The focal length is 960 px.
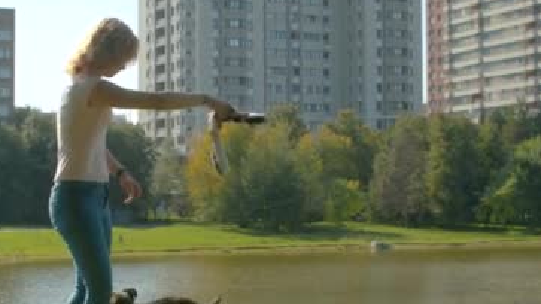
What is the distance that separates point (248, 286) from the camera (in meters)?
30.8

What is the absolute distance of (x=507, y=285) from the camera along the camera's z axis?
30.3m

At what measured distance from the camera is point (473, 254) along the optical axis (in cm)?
4923

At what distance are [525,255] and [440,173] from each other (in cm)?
2089

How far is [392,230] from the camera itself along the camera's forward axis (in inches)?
2540

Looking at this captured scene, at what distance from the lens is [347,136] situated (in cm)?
7900

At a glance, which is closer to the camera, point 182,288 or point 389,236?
point 182,288

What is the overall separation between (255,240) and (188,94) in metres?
51.9

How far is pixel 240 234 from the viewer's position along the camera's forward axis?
59.4 meters

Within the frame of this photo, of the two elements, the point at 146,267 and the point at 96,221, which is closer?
the point at 96,221

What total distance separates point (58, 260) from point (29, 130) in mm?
27241

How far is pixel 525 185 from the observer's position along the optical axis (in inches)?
2525

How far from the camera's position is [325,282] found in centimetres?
3221

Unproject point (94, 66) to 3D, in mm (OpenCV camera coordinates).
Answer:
(-1019, -496, 5559)

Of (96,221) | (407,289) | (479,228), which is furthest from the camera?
(479,228)

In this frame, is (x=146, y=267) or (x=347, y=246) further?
(x=347, y=246)

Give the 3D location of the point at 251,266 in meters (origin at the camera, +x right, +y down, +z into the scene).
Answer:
(-0.84, 4.95, 41.52)

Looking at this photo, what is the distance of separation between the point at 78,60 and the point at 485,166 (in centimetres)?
6617

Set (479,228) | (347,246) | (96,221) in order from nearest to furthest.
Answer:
(96,221), (347,246), (479,228)

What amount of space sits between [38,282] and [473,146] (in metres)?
43.6

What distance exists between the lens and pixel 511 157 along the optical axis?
221 feet

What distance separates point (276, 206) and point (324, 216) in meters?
5.73

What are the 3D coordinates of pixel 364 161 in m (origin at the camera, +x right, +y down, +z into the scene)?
(7.60, 0.79, 77.82)
